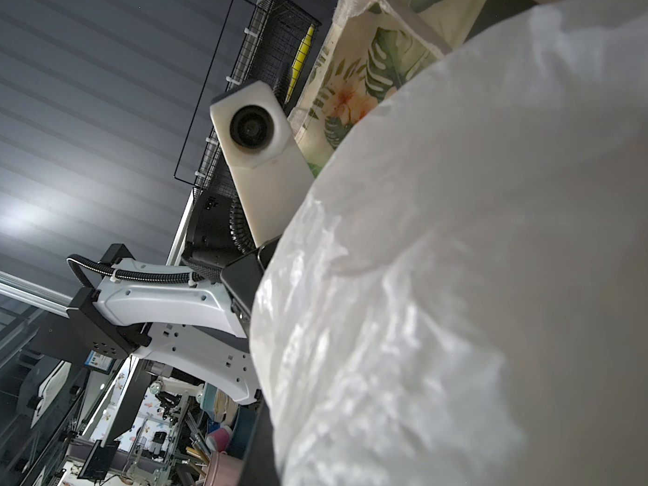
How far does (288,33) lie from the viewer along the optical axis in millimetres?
602

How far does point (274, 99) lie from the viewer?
0.486ft

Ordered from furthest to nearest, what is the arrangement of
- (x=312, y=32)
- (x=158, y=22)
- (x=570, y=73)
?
1. (x=158, y=22)
2. (x=312, y=32)
3. (x=570, y=73)

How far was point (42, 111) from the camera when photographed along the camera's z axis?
23.03 inches

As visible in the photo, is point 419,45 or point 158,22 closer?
point 419,45

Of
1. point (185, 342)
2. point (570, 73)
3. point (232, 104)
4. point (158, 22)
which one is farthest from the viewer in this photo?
point (158, 22)

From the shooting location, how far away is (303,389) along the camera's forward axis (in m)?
0.072

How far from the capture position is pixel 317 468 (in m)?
0.065

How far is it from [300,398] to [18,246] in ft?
3.142

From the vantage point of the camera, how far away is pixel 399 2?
0.792 ft

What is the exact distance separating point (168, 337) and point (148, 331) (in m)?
0.029

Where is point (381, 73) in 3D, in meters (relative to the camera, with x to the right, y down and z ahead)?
(0.050, -0.142, 0.282)

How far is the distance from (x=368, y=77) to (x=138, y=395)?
1120 millimetres

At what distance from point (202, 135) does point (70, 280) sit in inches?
19.47

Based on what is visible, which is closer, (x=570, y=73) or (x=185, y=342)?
(x=570, y=73)

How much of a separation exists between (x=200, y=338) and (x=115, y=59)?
0.553m

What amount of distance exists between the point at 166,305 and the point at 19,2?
0.671 meters

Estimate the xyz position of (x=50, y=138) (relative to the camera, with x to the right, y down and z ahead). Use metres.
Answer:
(-0.598, -0.215, 0.606)

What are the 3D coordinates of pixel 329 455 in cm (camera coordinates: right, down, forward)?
(0.1, 3.8, 6.2)

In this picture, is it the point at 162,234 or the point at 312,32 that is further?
the point at 162,234

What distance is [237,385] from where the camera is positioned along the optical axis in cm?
46.8

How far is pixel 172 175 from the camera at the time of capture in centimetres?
67.4

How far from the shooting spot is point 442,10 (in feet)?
0.888
